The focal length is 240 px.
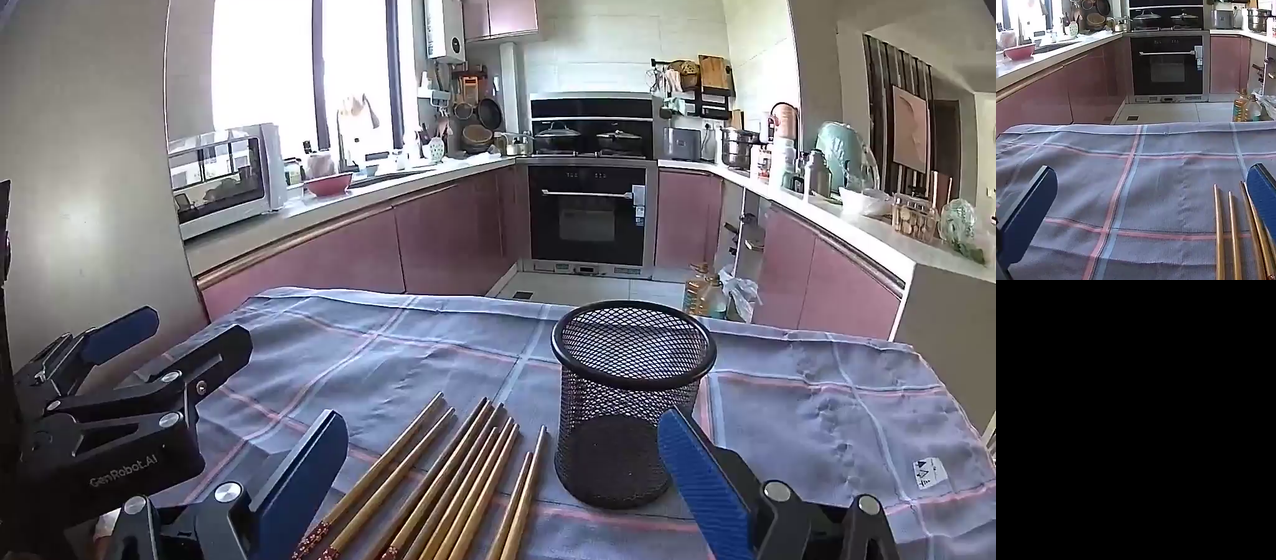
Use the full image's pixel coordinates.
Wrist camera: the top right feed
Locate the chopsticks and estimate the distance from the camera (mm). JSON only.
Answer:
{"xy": [1237, 258], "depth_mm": 187}

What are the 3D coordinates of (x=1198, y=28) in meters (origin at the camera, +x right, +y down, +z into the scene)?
(0.639, -1.133, 2.155)

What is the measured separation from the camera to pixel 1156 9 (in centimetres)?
233.2

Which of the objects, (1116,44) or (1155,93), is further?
(1155,93)

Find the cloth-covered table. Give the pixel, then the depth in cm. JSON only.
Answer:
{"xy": [1111, 159], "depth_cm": 36.1}

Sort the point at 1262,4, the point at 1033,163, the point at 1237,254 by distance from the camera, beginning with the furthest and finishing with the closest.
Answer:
the point at 1262,4 > the point at 1033,163 > the point at 1237,254

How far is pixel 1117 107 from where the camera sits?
2241mm

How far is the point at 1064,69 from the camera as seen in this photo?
109.4 cm

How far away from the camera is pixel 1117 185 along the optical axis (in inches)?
11.97

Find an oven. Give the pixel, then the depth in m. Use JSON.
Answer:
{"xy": [1168, 64], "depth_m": 2.301}

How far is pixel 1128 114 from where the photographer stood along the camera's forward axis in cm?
231.8

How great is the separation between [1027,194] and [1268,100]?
1.82 meters

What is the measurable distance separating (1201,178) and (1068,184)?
179mm

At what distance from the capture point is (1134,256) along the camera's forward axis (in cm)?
20.8

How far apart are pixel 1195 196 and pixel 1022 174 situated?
0.24 metres

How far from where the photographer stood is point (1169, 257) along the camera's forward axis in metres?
0.20

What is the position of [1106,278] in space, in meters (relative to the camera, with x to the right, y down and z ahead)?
(-0.027, 0.127, 0.185)

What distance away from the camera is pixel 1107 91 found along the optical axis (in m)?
1.88

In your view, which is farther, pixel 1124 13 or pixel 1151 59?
pixel 1124 13

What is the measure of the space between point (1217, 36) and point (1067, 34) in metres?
1.51
